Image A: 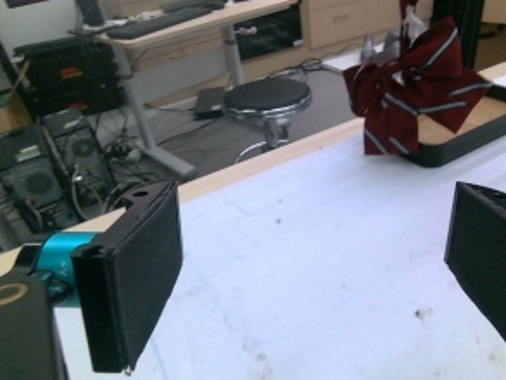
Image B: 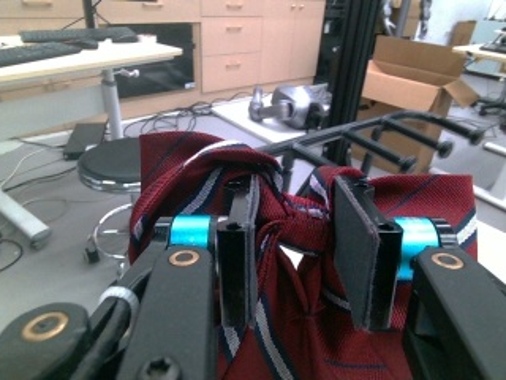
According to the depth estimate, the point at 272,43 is 2.94m from the camera.
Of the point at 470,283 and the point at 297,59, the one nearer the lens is the point at 470,283.
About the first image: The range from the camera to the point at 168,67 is 1.83m.
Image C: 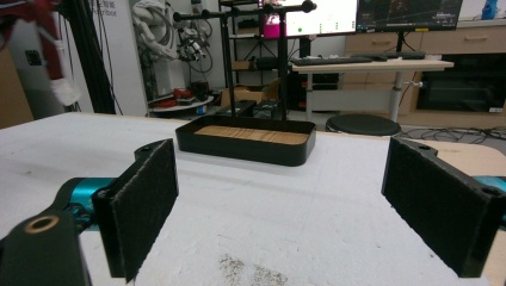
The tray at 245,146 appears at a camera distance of 0.34m.
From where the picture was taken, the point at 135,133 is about 0.48m away.
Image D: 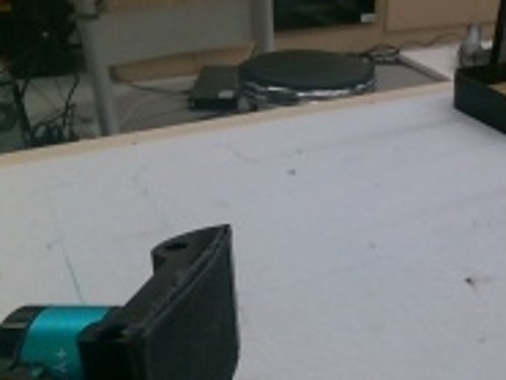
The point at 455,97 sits 0.49m from the camera.
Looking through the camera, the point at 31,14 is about 2.57m away.
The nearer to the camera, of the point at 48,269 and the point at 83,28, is the point at 48,269.
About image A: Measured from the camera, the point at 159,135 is 2.17m away.
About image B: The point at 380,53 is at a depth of 1.96m.
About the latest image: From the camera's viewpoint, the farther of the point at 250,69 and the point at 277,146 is the point at 250,69.
